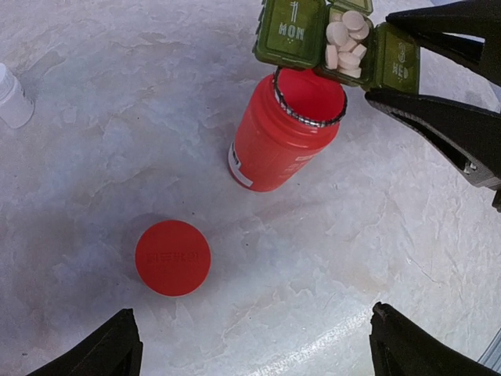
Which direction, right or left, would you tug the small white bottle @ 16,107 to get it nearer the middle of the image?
right
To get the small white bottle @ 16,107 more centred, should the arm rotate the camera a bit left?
yes
